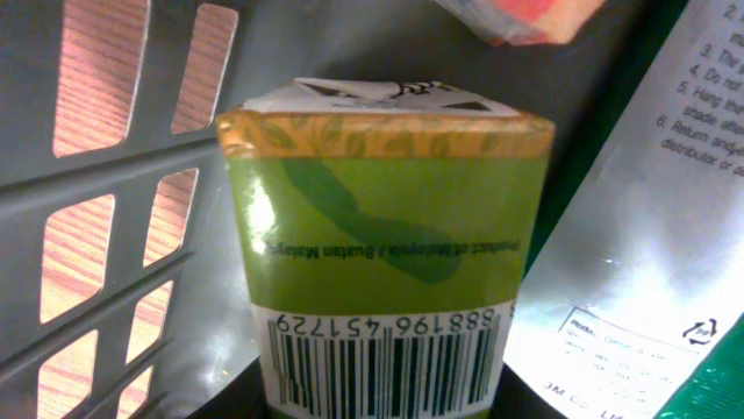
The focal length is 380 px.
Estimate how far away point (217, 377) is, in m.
0.137
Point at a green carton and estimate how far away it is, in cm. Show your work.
Position in the image: (384, 234)
Edges: (242, 249), (527, 249)
Apparent span = 527 - 242 = 285 px
True span ~ 4.1 cm
Depth = focal length * true span / apparent span = 380 * 4.1 / 285 = 5.5 cm
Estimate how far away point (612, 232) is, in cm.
8.7
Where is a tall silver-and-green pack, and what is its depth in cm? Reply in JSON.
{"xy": [628, 292], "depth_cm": 9.1}
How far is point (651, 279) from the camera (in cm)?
8.9
